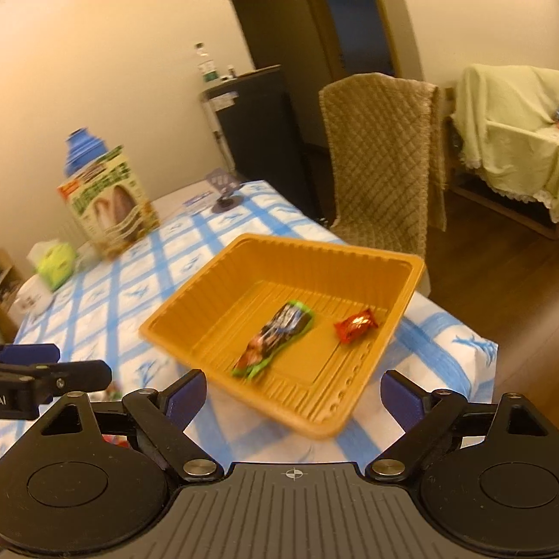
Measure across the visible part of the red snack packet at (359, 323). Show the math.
True size: about 4.3 cm
Endpoints: (337, 335), (373, 317)
Size in pixels = sqrt((373 - 337)^2 + (335 - 317)^2) = 40 px
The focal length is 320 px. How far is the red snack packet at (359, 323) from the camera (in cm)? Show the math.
Distance = focal length * true size / size in pixels = 320 * 4.3 / 40 = 34.4 cm
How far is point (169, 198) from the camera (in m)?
0.970
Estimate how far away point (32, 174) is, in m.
1.022
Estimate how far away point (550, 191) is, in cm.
121.5
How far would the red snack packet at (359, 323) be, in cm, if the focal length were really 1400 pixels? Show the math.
Distance = focal length * true size / size in pixels = 1400 * 4.3 / 40 = 150.5 cm
